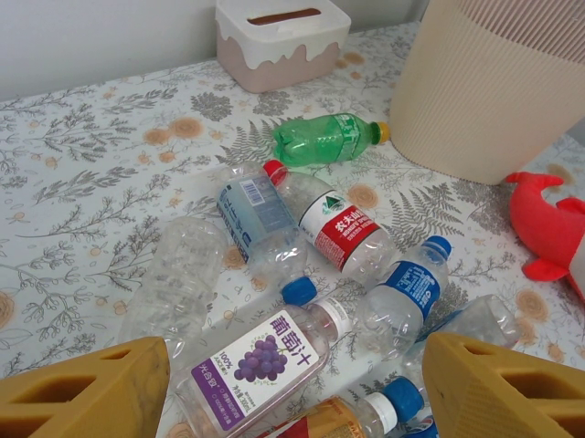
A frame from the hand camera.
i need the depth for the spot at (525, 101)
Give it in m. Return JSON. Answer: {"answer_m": 0.385}
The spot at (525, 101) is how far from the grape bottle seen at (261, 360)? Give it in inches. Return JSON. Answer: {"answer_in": 15.0}
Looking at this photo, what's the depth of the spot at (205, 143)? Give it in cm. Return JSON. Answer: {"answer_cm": 47.1}
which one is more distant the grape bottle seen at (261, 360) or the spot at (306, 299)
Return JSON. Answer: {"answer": "spot at (306, 299)"}
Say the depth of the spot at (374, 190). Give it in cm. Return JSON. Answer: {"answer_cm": 48.2}
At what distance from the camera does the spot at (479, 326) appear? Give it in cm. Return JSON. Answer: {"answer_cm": 34.7}
